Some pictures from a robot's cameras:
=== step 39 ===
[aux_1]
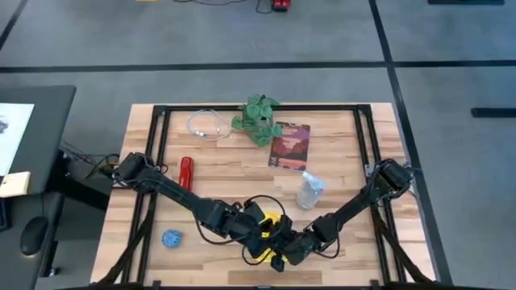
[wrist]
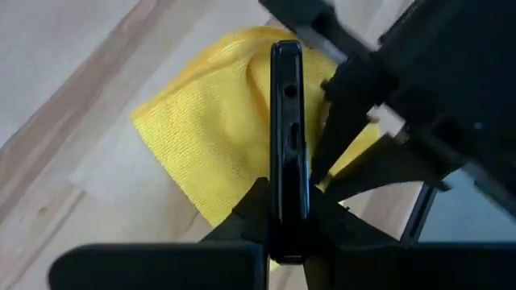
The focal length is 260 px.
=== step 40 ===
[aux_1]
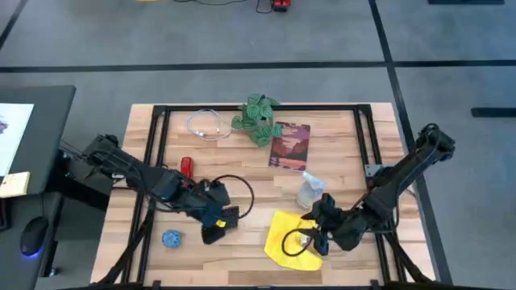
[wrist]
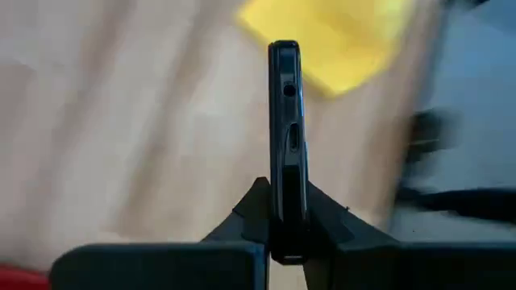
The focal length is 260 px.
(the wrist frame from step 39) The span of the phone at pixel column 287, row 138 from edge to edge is 1.1 cm.
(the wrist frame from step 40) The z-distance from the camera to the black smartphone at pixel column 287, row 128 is 8.0 cm.
